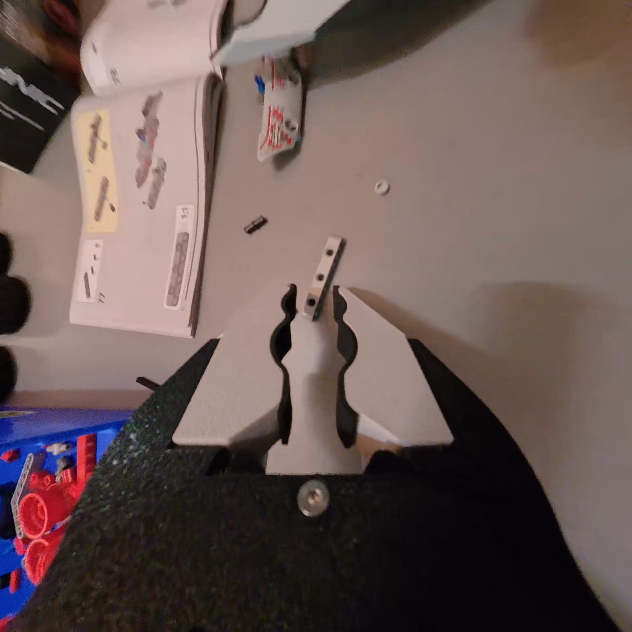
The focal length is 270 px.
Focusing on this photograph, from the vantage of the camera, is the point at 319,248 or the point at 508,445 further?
the point at 319,248

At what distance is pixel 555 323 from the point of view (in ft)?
0.438

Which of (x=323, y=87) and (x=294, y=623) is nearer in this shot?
(x=294, y=623)

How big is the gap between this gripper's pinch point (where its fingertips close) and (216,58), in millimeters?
151

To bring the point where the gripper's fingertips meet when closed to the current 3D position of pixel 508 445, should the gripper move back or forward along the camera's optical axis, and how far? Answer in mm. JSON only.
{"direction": "back", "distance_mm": 90}

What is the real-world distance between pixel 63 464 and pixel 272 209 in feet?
0.825

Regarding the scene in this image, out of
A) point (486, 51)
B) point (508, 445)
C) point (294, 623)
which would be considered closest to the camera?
point (294, 623)

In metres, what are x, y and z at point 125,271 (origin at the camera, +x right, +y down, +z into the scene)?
(-0.151, -0.036, 0.211)

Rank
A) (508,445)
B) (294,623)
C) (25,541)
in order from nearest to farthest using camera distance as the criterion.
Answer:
(294,623), (508,445), (25,541)

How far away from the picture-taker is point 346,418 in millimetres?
72

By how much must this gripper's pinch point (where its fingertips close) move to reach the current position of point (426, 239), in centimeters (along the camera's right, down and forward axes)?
(6.4, -3.0, 0.1)

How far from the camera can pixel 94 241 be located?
0.223m

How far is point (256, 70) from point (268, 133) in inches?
2.71

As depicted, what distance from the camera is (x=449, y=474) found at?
2.26 inches

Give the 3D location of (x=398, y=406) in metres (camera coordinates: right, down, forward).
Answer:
(0.022, 0.025, 0.072)

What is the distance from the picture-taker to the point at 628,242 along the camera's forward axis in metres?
0.128

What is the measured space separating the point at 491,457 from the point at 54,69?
0.394 m

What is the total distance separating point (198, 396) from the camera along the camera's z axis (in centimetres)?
7.5

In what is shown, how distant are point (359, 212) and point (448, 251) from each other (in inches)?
2.27

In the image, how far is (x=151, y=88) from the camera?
0.199m

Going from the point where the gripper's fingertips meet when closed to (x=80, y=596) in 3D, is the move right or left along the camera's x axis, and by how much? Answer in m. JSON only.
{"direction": "left", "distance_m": 0.035}

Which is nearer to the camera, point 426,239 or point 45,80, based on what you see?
point 426,239

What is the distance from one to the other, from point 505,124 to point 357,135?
0.269ft

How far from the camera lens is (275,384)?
7.9 cm

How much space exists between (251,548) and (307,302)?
0.430ft

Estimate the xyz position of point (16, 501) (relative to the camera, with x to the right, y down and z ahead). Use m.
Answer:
(-0.244, 0.151, 0.216)

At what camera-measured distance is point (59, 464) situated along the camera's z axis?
0.675 feet
